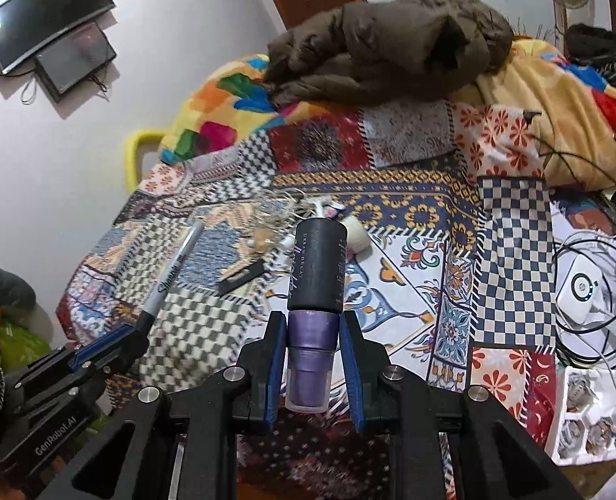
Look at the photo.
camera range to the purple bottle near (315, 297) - 11.6 cm.
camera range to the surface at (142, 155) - 126.6 cm.
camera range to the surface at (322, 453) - 23.9 cm.
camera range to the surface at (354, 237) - 29.7 cm.
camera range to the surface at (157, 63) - 120.0 cm.
